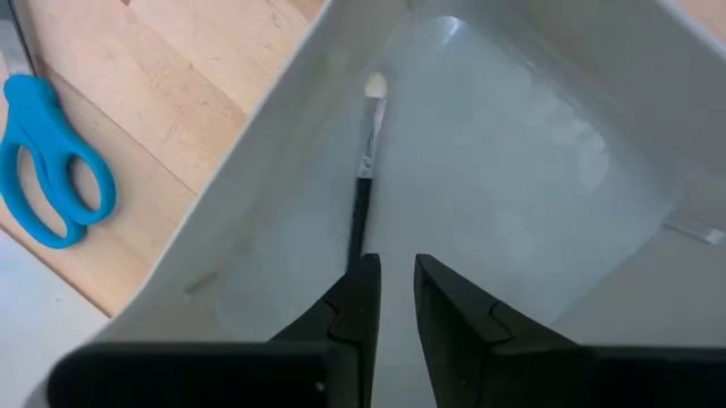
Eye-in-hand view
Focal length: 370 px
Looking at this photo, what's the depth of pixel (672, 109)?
0.123 m
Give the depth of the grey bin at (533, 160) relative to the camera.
0.136 m
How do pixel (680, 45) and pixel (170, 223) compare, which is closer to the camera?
pixel (680, 45)
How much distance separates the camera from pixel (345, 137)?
0.147 m
